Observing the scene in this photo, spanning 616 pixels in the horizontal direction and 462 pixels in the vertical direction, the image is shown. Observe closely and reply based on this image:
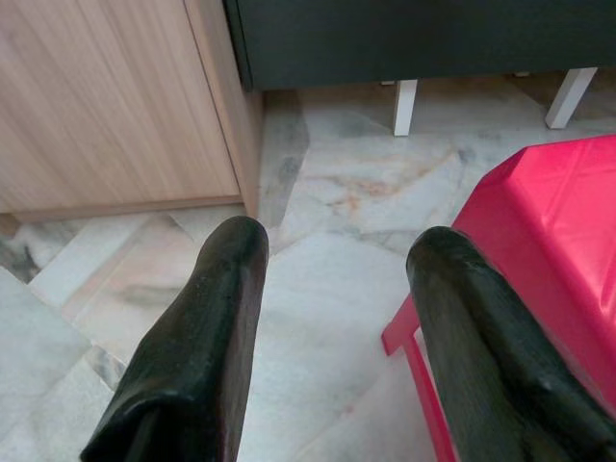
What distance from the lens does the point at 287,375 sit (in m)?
0.66

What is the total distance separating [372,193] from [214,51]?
0.47 m

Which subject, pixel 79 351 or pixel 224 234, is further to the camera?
pixel 79 351

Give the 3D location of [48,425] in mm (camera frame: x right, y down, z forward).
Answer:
(-434, 325, 642)

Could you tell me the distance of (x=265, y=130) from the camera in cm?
106.8

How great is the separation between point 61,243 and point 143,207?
8.52 inches

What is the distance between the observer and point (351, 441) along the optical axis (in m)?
0.60

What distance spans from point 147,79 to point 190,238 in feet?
1.20

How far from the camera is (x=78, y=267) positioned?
2.721 ft

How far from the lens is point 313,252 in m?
0.82

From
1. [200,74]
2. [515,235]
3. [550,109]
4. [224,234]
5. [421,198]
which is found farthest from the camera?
[550,109]

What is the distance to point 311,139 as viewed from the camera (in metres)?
1.04

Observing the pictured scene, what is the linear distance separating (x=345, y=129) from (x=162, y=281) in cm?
60.6

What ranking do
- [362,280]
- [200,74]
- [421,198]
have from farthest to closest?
[421,198]
[362,280]
[200,74]

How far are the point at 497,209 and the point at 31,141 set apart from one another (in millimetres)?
747

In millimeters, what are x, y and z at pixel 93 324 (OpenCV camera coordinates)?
(-417, 182, 745)

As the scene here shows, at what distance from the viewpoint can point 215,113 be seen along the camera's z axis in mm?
643

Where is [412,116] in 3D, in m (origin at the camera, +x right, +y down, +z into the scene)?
(0.280, -0.312, 1.071)

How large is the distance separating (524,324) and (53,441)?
79.3 centimetres

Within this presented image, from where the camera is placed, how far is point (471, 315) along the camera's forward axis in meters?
0.07

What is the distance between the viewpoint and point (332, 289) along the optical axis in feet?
2.50

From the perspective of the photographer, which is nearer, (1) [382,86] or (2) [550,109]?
(2) [550,109]

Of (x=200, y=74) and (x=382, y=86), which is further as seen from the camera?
(x=382, y=86)
